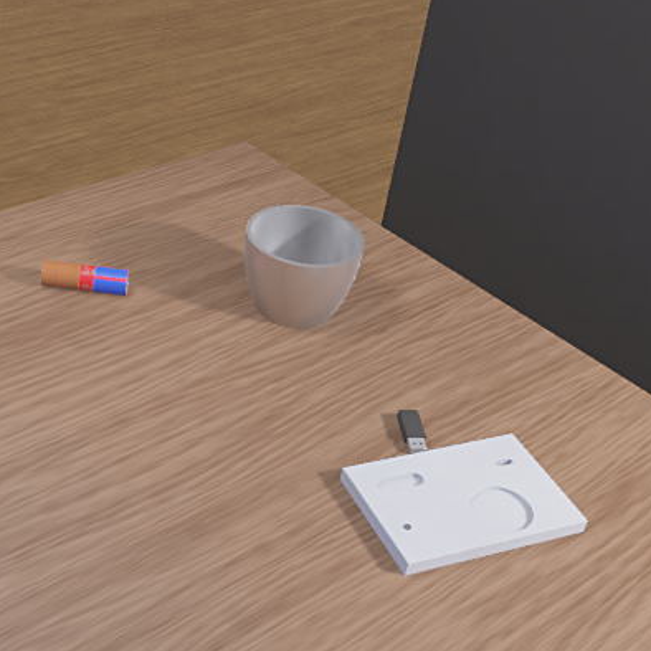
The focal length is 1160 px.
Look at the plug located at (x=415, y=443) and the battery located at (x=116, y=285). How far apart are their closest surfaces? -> 0.25 m
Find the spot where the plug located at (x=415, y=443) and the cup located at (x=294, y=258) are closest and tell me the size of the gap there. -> 0.12 m
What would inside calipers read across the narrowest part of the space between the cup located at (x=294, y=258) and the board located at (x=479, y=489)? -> 0.16 m
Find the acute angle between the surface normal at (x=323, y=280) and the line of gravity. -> 87°
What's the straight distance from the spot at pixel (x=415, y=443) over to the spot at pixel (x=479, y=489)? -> 0.06 m
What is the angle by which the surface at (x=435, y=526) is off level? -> 0°
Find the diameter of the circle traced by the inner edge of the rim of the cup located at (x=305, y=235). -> 0.09 m
